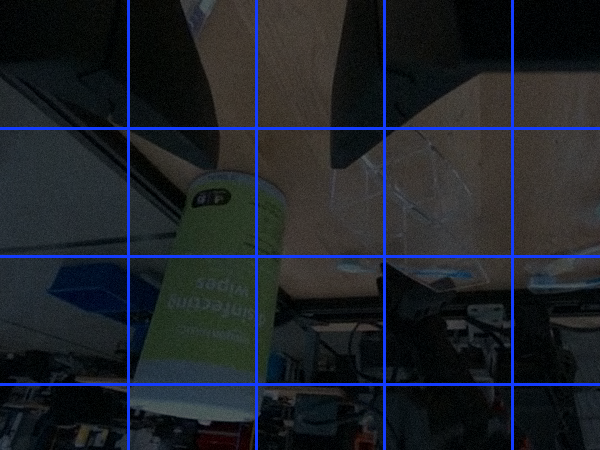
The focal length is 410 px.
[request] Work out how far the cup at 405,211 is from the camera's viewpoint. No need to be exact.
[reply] About 42 centimetres
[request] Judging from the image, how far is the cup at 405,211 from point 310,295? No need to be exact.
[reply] About 30 centimetres
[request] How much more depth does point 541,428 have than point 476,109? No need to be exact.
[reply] About 19 centimetres
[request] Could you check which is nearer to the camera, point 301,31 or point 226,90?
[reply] Point 301,31
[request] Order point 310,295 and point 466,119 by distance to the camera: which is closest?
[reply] Point 466,119
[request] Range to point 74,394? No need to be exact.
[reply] About 412 centimetres
